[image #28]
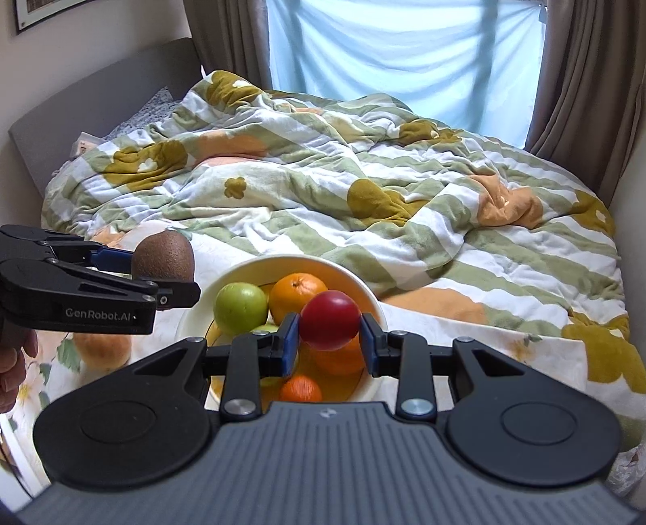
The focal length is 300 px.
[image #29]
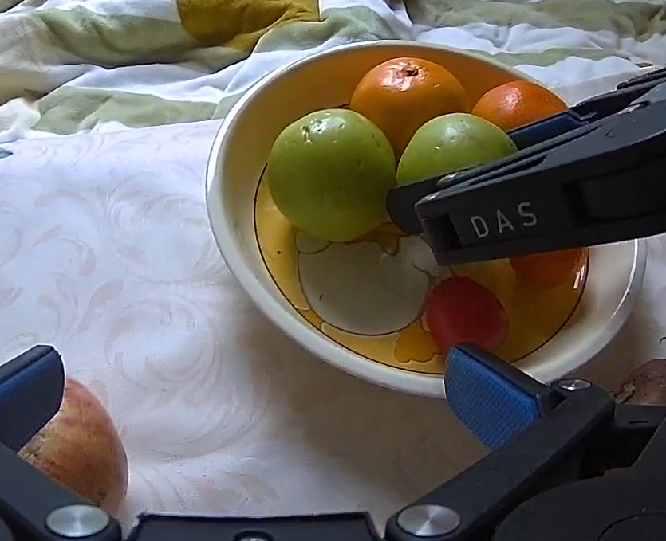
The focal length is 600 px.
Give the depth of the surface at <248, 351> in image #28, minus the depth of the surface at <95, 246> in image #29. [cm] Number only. -17.3
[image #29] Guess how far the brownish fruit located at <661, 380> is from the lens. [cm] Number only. 20.3
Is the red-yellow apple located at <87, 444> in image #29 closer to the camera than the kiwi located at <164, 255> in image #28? yes
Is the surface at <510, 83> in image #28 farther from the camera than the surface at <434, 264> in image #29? yes
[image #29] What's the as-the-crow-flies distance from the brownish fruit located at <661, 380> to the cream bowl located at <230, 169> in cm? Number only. 19.9
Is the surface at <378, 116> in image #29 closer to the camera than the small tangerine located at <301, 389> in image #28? no
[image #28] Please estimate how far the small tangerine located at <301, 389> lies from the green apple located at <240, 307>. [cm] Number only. 9.0
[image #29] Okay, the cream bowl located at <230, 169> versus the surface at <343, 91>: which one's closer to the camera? cream bowl located at <230, 169>
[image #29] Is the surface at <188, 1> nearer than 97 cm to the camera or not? yes
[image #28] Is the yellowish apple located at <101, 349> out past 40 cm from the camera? no
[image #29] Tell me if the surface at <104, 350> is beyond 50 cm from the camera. no
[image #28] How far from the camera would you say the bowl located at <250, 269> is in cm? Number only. 31.9
